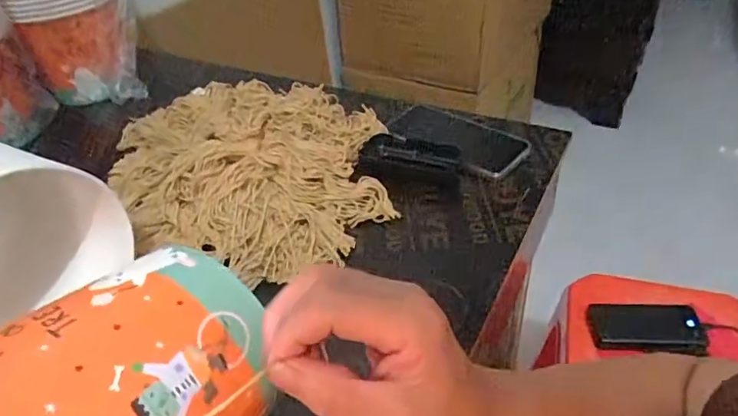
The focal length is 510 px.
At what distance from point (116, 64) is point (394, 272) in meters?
0.51

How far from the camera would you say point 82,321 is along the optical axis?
25.4cm

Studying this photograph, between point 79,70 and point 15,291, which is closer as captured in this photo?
point 15,291

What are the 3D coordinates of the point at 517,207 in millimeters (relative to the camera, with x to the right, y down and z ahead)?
(151, 0, 523)

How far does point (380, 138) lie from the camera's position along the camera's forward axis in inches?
23.23

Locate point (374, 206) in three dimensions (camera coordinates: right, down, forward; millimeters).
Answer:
(6, -2, 524)

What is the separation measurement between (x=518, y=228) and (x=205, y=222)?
30.1cm

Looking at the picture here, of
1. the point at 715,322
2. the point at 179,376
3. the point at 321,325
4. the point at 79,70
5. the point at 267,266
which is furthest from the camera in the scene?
the point at 715,322

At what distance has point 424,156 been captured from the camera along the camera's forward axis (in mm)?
578

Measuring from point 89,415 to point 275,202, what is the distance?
0.28 metres

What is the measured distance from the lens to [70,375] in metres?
0.23

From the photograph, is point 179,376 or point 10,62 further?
point 10,62

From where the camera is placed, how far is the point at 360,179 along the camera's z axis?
53.2 cm

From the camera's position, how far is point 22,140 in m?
0.65

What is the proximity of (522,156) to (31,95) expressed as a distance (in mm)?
612

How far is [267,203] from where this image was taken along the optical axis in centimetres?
47.6

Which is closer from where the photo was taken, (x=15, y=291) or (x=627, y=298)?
(x=15, y=291)

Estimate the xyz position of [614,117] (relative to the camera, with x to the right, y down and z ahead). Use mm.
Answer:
(1064, -391, 2234)

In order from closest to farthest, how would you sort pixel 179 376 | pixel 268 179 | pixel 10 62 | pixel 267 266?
pixel 179 376
pixel 267 266
pixel 268 179
pixel 10 62

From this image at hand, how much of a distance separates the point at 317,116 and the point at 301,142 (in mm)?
57

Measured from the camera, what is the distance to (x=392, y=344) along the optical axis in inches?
8.82

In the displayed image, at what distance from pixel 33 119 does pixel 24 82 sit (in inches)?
1.83

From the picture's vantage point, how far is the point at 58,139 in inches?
27.32
